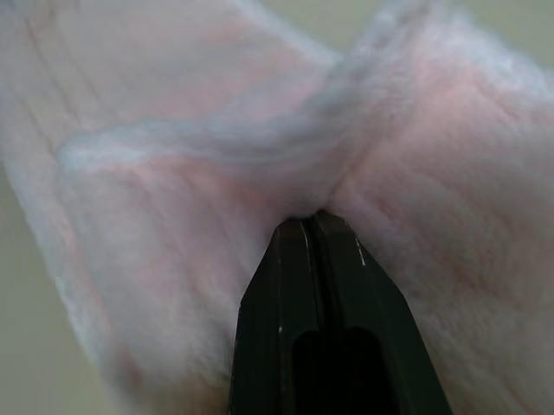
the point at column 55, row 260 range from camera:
0.09 meters
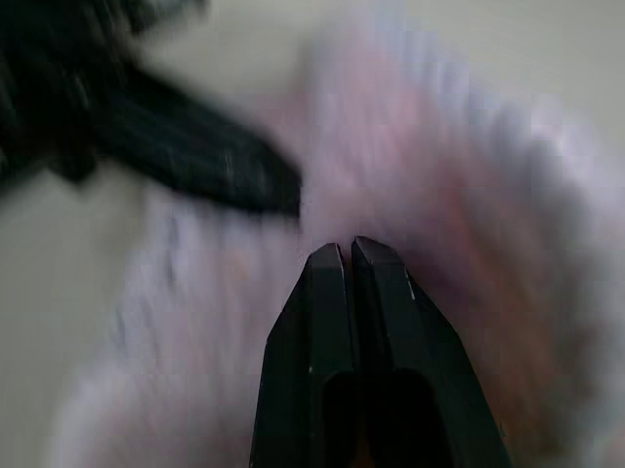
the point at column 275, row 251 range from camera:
0.10 meters
